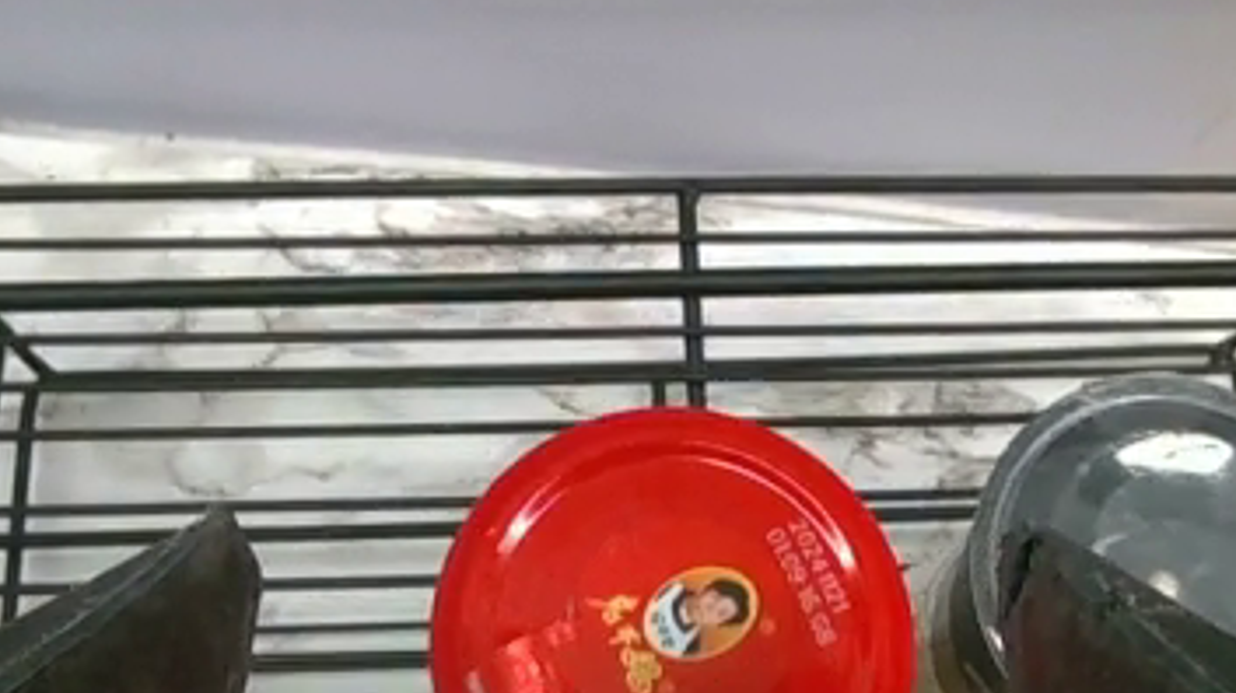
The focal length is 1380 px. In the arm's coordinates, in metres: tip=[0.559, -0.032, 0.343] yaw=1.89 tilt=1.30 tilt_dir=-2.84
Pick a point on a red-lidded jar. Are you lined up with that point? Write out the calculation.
Red-lidded jar: at (670, 607)
Going straight down, the gripper lands at: (596, 639)
Offset right in the image ≈ 0.010 m
Offset up in the image ≈ 0.004 m
Image right, in the arm's axes = (cos(yaw), sin(yaw)) = (cos(1.89), sin(1.89)) = (-0.314, 0.949)
Image up, in the arm's axes = (-sin(yaw), cos(yaw)) = (-0.949, -0.314)
Move = offset right × image right + offset up × image up = 0.010 × (-0.314, 0.949) + 0.004 × (-0.949, -0.314) = (-0.007, 0.008) m
Target = tip + move = (0.559, -0.032) + (-0.007, 0.008) = (0.552, -0.024) m
Length of the move = √((-0.007)² + 0.008²) = 0.011 m
Lined up (within 0.02 m)? 0.011 < 0.02, so yes
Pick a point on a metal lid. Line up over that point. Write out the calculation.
Metal lid: at (1174, 477)
Going straight down, the gripper lands at: (596, 639)
Offset right in the image ≈ 0.085 m
Offset up in the image ≈ 0.027 m
Image right, in the arm's axes = (cos(yaw), sin(yaw)) = (cos(1.89), sin(1.89)) = (-0.314, 0.949)
Image up, in the arm's axes = (-sin(yaw), cos(yaw)) = (-0.949, -0.314)
Move = offset right × image right + offset up × image up = 0.085 × (-0.314, 0.949) + 0.027 × (-0.949, -0.314) = (-0.052, 0.072) m
Target = tip + move = (0.559, -0.032) + (-0.052, 0.072) = (0.507, 0.040) m
Length of the move = √((-0.052)² + 0.072²) = 0.089 m
Lined up to begin with (within 0.02 m)? 0.089 ≥ 0.02, so no
